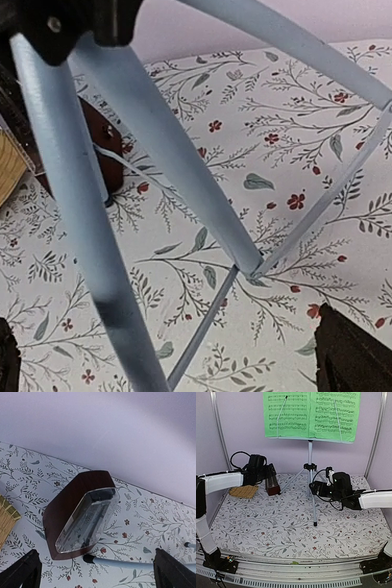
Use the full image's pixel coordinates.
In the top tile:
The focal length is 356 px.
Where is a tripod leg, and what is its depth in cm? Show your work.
Position in the image: (81, 243)
Endpoints: (66, 231), (108, 218)
Apparent size = √((108 − 66)² + (231 − 218)²) = 44 px
Physical size ≈ 1.2 cm
Distance = focal length × physical size ÷ apparent size = 356 × 1.2 ÷ 44 = 9.7 cm
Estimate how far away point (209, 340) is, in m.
0.26
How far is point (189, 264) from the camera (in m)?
0.31
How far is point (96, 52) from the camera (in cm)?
10.8
